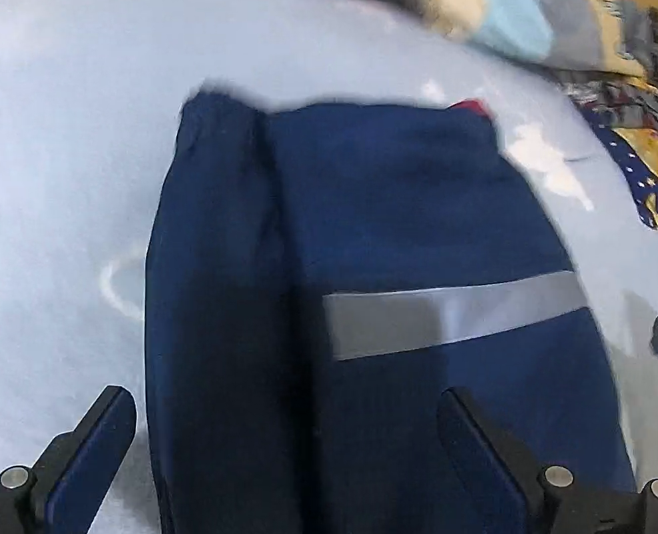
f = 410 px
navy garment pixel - (391, 365)
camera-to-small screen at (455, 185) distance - No small screen in view
